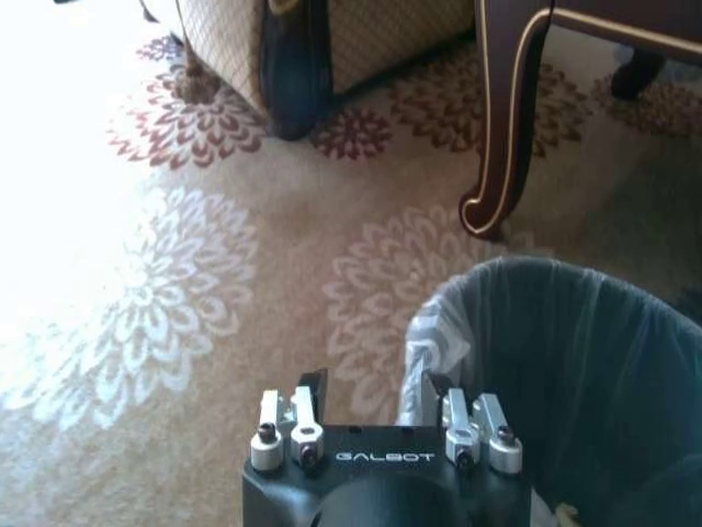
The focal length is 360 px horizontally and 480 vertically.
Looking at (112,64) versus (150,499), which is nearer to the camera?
(150,499)

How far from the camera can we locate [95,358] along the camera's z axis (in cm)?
59.8

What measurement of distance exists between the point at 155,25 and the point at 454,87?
1294mm

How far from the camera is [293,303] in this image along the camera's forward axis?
667mm

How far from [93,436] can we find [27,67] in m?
1.301

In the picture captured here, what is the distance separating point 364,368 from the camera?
0.597m

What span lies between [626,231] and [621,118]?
1.371 feet

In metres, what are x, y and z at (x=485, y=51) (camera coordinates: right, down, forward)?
(0.223, -0.279, 0.618)

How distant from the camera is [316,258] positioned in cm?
73.2

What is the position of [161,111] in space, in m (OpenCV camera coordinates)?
(-0.600, -0.354, 1.088)

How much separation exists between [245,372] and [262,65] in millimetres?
581

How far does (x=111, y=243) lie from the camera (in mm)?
762

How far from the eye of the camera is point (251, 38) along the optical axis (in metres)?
0.858

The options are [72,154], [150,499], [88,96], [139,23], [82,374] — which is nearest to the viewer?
[150,499]

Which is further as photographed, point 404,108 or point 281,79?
point 404,108

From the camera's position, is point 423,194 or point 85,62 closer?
point 423,194

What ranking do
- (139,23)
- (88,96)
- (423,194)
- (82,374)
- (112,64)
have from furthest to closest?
(139,23), (112,64), (88,96), (423,194), (82,374)

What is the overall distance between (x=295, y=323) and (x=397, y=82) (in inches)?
29.39

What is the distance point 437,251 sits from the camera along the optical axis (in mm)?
728

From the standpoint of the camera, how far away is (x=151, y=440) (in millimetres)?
519

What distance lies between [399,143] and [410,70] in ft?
1.093

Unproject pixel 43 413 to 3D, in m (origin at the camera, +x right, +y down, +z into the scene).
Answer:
(-0.485, 0.172, 0.544)

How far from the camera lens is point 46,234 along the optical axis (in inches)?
30.65
